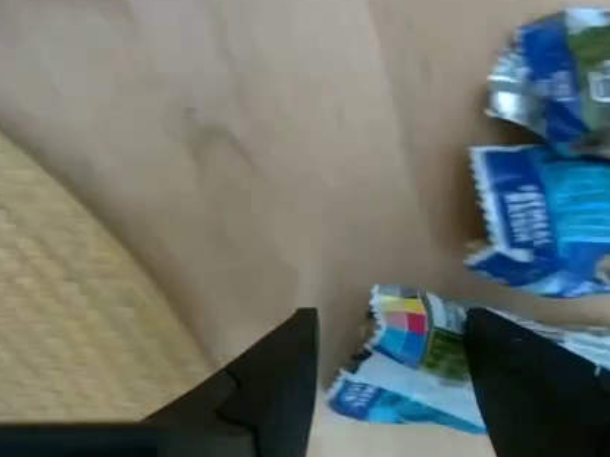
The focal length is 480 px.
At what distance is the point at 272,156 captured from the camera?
0.108m

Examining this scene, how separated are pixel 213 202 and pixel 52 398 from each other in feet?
0.183

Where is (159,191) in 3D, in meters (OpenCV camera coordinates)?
(-0.031, -0.008, 0.106)

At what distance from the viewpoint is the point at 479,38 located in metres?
0.111

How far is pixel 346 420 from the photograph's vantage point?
5.10 inches

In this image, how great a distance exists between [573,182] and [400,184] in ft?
0.130

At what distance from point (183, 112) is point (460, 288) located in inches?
3.20

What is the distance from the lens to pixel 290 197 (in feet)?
0.365

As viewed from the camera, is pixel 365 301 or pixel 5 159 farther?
pixel 365 301

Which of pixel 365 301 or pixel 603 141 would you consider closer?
pixel 603 141

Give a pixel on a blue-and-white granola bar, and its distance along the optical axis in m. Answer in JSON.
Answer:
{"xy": [412, 343], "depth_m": 0.101}

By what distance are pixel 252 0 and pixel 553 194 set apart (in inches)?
3.05

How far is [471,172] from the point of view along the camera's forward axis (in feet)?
0.389

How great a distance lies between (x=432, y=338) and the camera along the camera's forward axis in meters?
0.101

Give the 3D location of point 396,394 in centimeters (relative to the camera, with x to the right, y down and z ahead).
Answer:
(2.0, 3.7, 10.4)

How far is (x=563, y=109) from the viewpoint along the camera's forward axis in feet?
0.330

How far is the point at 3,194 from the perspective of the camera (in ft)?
0.321
